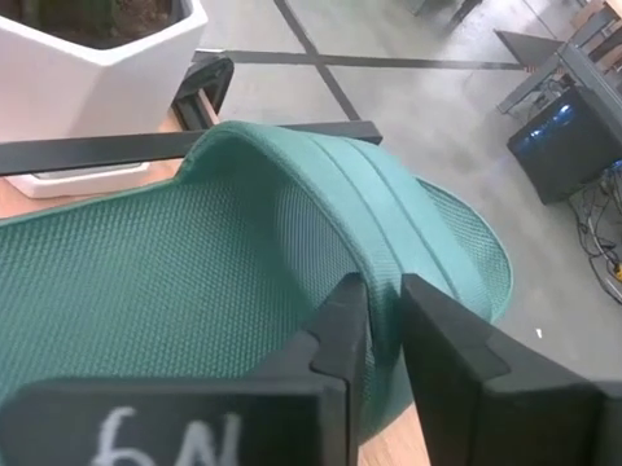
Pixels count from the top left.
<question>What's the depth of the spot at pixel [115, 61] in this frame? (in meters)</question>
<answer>roughly 0.211 meters</answer>
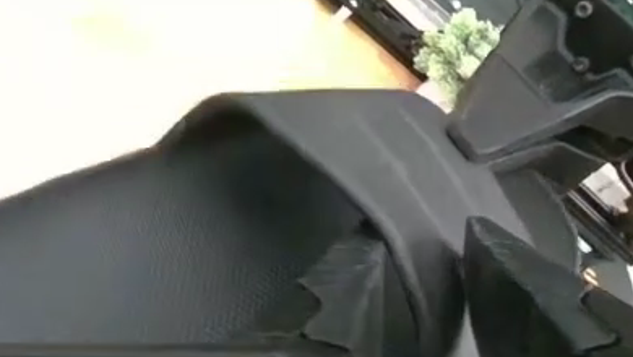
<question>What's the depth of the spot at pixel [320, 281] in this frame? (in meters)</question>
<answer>roughly 0.074 meters</answer>
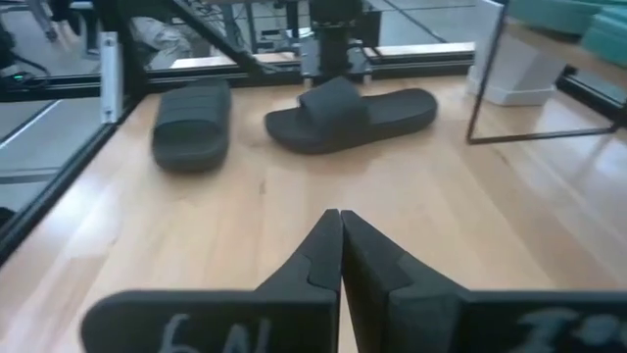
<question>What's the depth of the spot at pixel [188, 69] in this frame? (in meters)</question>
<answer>roughly 0.608 meters</answer>
